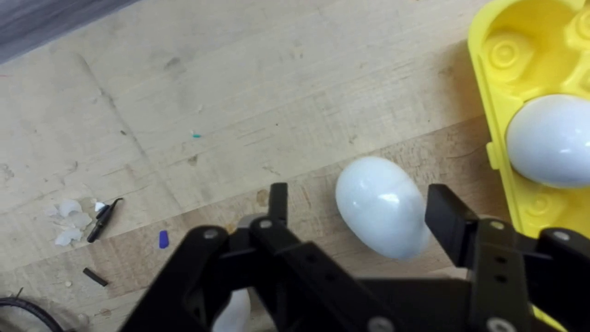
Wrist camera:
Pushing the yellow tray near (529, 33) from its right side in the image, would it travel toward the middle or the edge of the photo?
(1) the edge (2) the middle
2

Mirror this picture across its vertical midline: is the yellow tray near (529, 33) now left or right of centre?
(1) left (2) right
1

